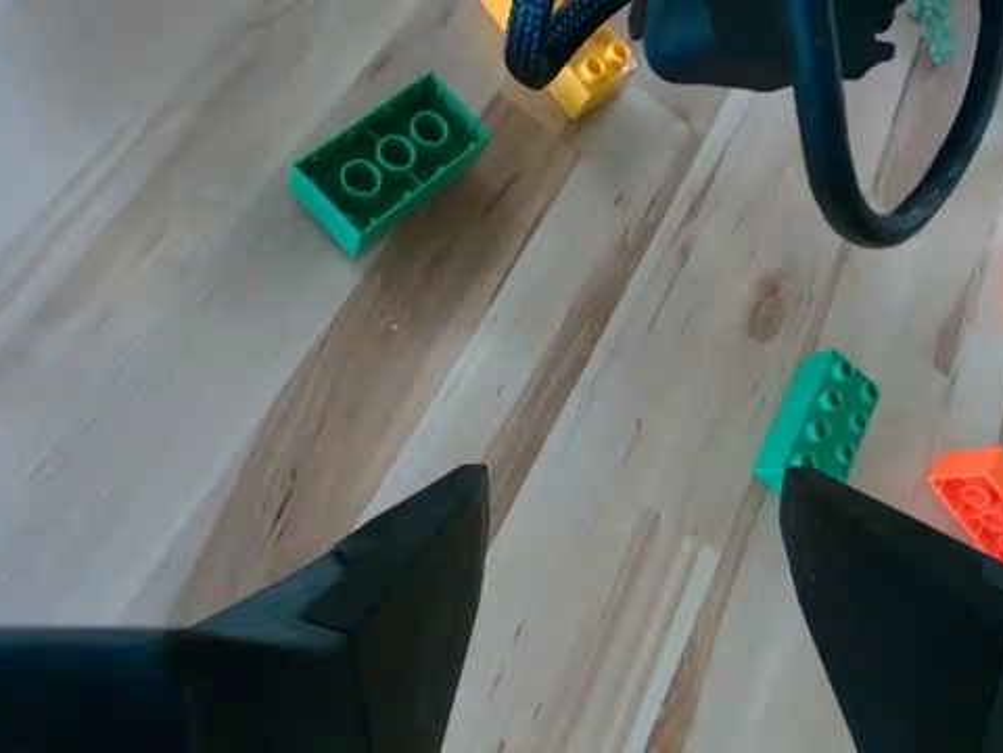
Operator: Estimate the width of the green block seen at (375, 174): is it below 2cm? Yes or no?
Robot: No.
Operator: The red-orange block seen at (987, 492) is where the green block seen at (375, 174) has to end up. Which way does it move, left or right?
Robot: right
Operator: Toward which side of the frame must the red-orange block seen at (987, 492) be moved to get to the yellow block seen at (602, 65)? Say left or right.
Robot: left
Operator: The yellow block seen at (602, 65) won't move. To reach it, does the red-orange block seen at (987, 492) go up or down in the image?
Robot: up
Operator: Which direction on screen, down or up, brings the red-orange block seen at (987, 492) to the green block seen at (375, 174)?
Robot: up
